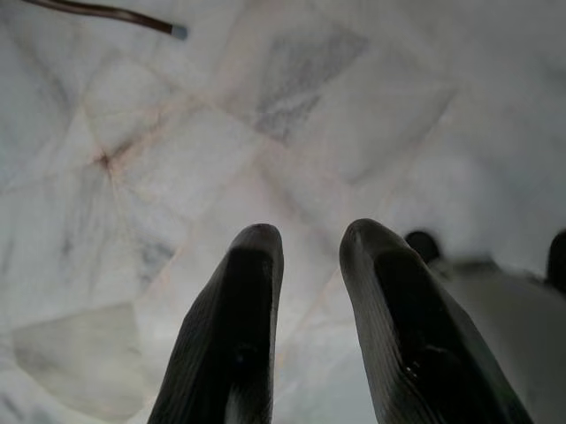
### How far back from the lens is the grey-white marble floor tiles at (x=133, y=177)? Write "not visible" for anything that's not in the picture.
The camera is 78.1 centimeters from the grey-white marble floor tiles at (x=133, y=177).

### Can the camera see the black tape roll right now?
nope

